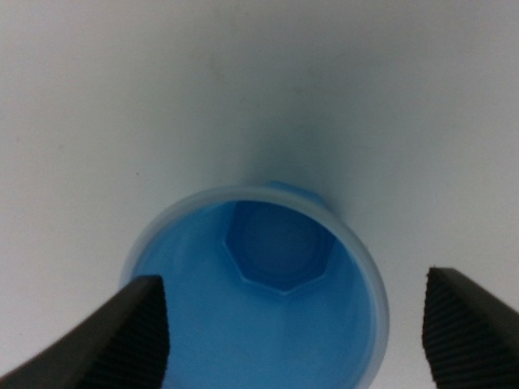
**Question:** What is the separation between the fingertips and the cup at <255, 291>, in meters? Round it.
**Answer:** 0.07m.

